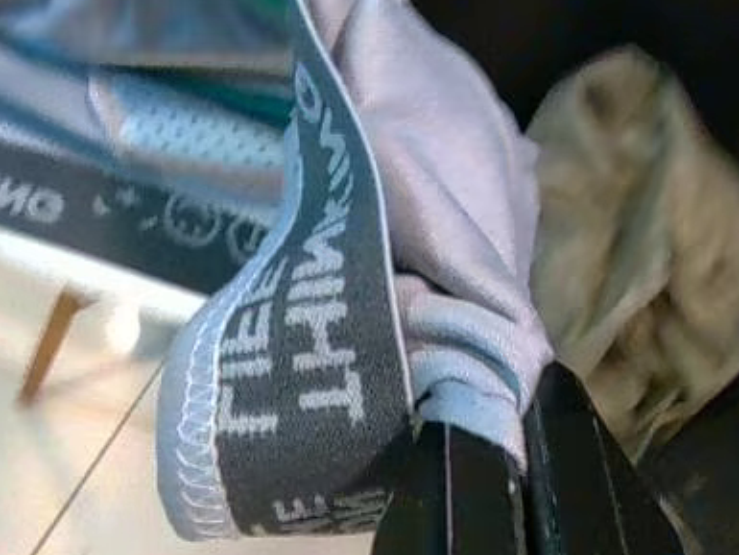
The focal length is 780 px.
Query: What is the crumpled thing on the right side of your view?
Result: It looks like a bunched-up piece of khaki or olive-brown cloth.
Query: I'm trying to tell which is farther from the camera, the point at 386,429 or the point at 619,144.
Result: The point at 619,144
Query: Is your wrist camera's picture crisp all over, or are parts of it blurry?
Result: Parts of it are blurry, and the picture looks soft and grainy overall.
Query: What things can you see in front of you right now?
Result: I can see pale fabric with a dark lettered band, black gripper fingers, another dark band with markings, a crumpled khaki cloth and a light floor.
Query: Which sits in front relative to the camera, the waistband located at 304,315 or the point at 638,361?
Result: The waistband located at 304,315
